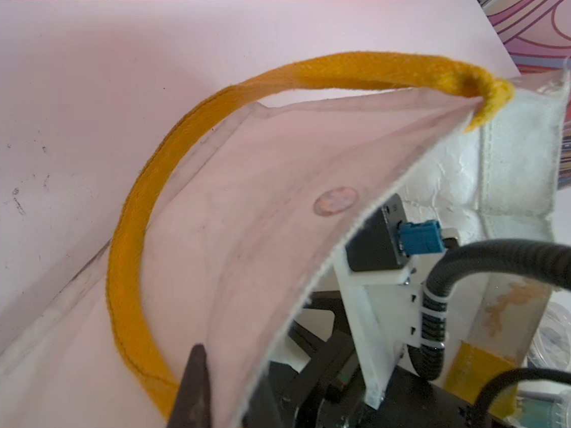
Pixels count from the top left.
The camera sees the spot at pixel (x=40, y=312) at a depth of 0.243 m.
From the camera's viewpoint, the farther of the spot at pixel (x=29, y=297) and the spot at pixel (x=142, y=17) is the spot at pixel (x=142, y=17).
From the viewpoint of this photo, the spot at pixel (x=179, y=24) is 0.377 m away.
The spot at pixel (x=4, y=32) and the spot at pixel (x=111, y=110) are 0.132 m apart.
